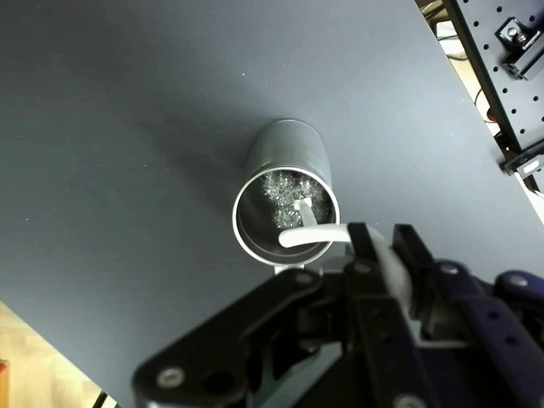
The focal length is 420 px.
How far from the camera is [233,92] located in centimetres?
52.2

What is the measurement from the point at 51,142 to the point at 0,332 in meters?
1.298

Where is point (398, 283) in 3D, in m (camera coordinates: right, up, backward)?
(0.042, -0.026, -0.135)

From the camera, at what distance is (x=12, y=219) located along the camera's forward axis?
1.954ft

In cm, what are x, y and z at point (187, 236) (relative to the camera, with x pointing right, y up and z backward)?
(-11.7, -4.5, -59.0)

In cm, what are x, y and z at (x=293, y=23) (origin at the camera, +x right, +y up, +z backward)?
(2.6, 21.4, -49.2)

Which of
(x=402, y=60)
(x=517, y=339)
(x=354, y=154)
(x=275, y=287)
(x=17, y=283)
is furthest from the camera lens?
(x=17, y=283)

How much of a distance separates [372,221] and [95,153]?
376 mm

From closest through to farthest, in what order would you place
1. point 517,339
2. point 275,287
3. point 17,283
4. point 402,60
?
1. point 517,339
2. point 275,287
3. point 402,60
4. point 17,283

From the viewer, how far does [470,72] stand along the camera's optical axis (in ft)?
1.733

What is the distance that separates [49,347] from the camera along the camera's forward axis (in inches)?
61.06

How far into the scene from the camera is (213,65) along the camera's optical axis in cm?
51.3

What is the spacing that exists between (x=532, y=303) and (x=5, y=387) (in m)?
1.923

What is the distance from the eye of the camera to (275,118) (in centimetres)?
53.0

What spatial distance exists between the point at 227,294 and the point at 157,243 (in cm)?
12.4

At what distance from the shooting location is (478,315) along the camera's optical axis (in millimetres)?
93

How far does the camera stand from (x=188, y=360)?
0.292 feet

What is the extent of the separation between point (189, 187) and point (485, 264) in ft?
1.428

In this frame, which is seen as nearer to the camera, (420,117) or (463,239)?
(420,117)

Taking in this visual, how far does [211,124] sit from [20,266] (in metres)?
0.344

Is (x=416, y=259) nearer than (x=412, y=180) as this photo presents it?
Yes

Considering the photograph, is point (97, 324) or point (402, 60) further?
point (97, 324)

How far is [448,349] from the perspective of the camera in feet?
0.301
